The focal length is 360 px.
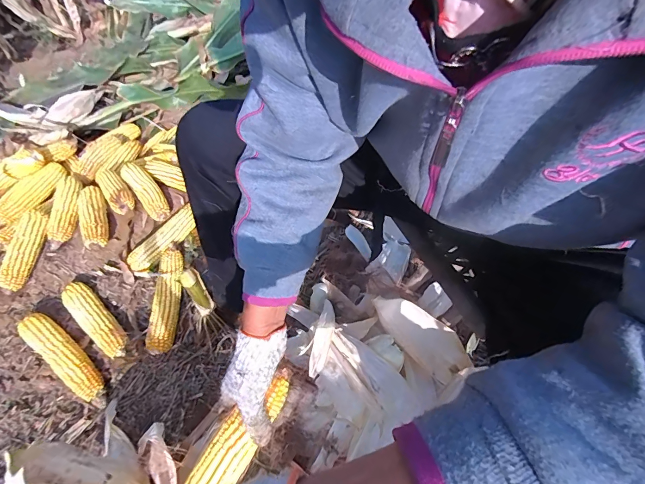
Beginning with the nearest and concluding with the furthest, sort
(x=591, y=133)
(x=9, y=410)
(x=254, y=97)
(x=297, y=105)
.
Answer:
1. (x=591, y=133)
2. (x=297, y=105)
3. (x=254, y=97)
4. (x=9, y=410)

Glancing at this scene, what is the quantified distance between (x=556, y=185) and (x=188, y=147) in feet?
1.301

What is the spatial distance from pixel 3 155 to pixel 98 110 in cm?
31.4

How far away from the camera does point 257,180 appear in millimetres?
375

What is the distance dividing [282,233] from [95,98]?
1158 millimetres

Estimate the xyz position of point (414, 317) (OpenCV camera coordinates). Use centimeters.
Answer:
(17.3, 14.2, 67.2)

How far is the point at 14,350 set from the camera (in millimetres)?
715

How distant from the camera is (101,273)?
81.3cm

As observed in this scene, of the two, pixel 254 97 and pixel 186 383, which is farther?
pixel 186 383

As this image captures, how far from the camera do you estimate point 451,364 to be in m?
0.638

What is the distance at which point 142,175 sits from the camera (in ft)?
2.877

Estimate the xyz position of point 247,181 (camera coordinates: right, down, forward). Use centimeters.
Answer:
(-8.0, -6.4, 38.0)

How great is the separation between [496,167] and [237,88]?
3.609 ft

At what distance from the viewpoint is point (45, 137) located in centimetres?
103.7

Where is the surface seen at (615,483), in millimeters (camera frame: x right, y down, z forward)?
(107, 88, 131)

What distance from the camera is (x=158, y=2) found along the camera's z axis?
151.7cm

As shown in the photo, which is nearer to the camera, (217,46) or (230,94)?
(230,94)

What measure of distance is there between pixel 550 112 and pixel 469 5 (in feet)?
0.217

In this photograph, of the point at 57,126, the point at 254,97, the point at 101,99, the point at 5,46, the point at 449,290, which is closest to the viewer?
the point at 254,97

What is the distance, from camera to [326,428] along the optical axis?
1.942ft

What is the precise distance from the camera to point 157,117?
126.6 cm

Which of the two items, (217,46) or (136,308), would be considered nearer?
(136,308)

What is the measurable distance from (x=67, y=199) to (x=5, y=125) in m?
0.459
